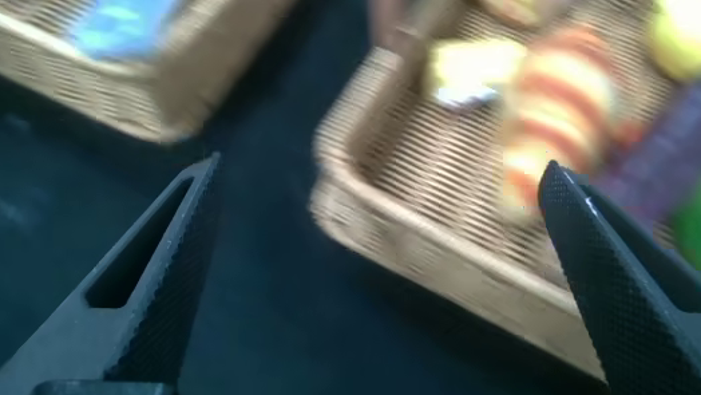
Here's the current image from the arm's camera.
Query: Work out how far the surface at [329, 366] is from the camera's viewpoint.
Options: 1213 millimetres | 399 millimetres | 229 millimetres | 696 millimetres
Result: 229 millimetres
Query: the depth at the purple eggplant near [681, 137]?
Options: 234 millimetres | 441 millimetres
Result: 234 millimetres
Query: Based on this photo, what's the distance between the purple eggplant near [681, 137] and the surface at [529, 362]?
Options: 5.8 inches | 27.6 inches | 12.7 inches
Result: 5.8 inches
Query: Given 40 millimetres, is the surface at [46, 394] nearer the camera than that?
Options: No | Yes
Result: No
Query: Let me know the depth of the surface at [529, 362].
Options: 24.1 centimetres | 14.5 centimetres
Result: 24.1 centimetres
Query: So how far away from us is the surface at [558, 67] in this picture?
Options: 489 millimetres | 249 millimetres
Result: 249 millimetres
